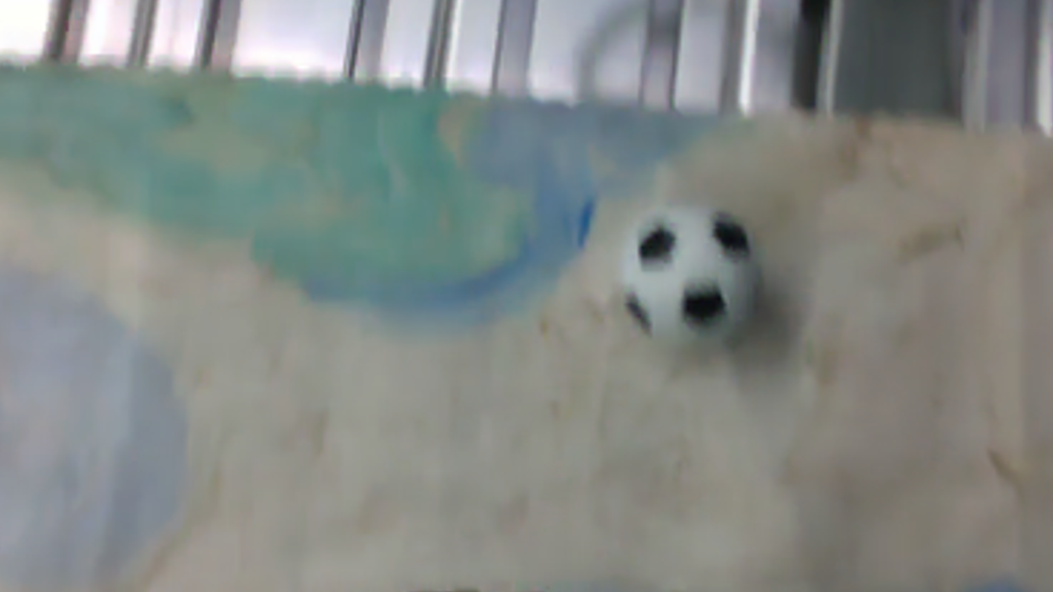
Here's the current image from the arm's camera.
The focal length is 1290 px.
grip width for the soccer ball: 32 millimetres
